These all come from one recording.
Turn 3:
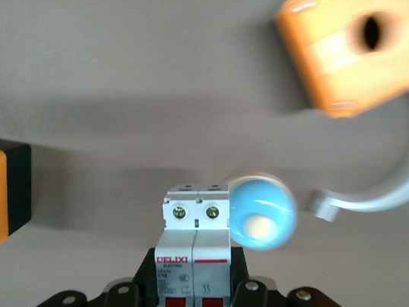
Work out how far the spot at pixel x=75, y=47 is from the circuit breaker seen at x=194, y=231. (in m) 0.181 m
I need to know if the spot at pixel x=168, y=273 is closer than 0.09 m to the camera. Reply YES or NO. NO
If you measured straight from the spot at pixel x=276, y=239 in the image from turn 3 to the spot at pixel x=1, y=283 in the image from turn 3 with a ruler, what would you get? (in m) 0.280 m
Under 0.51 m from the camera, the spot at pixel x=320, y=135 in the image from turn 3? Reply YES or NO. YES
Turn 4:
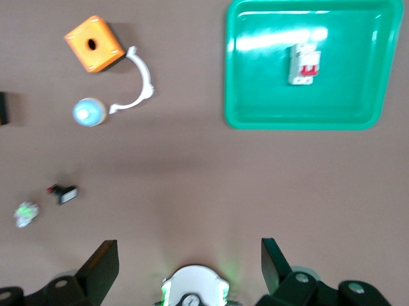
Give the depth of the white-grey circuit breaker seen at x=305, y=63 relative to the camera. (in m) 0.461 m
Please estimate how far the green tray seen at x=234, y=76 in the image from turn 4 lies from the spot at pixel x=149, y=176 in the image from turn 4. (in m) 0.313 m
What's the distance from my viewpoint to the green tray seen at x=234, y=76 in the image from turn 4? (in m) 0.525 m
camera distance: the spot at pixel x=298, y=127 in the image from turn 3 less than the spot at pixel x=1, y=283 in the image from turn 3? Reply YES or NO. YES
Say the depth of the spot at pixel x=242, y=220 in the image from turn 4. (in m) 0.646 m
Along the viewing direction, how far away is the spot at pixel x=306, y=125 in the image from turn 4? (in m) 0.539 m
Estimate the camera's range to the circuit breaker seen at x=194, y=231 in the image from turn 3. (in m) 0.155 m
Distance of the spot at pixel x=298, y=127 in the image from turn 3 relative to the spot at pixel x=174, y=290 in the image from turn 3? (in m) 0.165 m
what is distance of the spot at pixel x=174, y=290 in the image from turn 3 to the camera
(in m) 0.140 m
